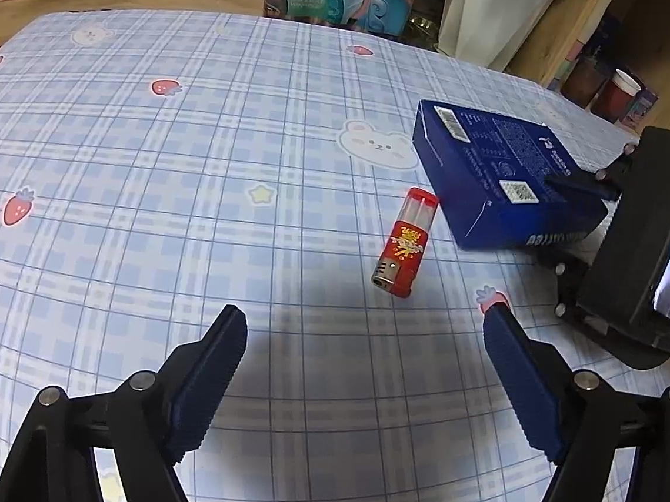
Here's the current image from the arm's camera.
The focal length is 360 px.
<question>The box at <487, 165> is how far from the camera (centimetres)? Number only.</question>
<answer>24.3</answer>
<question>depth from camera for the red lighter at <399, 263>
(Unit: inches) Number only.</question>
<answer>8.1</answer>
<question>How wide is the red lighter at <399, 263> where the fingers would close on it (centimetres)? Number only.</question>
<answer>2.3</answer>
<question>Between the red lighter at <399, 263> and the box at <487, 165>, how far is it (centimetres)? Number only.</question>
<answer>9.8</answer>
